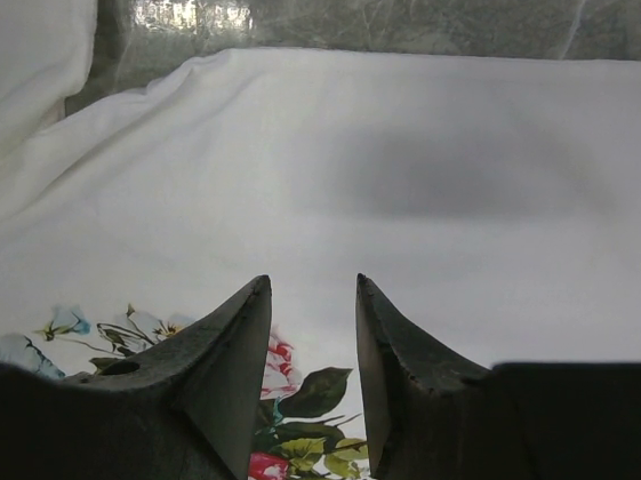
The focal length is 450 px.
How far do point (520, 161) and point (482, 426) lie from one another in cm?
17.6

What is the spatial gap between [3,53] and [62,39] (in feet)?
0.078

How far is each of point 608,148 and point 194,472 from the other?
20.0 centimetres

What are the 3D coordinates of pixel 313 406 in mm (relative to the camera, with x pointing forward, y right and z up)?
(246, -4, -90)

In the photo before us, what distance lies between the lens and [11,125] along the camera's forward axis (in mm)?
183

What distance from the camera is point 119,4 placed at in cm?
16.6

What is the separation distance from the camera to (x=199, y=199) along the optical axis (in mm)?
197

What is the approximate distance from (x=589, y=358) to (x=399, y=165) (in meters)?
0.151

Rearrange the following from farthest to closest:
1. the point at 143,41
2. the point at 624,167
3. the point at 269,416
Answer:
the point at 269,416, the point at 624,167, the point at 143,41

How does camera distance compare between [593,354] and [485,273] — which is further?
[593,354]

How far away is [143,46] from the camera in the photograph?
0.565ft

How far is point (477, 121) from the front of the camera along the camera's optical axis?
18.4 cm

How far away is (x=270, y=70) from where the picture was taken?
175 mm

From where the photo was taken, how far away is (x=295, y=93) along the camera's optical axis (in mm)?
179

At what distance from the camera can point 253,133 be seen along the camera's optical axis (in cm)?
18.5

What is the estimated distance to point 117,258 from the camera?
0.208m

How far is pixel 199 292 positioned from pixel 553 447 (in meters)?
0.200

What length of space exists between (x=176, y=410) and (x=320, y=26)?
0.495 feet

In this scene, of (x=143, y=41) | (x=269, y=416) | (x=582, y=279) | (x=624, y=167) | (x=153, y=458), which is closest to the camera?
(x=153, y=458)

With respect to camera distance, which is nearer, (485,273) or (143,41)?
(143,41)

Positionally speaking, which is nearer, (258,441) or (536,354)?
(536,354)

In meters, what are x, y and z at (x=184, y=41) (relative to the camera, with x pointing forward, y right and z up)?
(0.172, -0.052, 0.076)

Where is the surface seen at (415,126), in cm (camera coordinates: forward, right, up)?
(18.5, 3.9, 4.7)
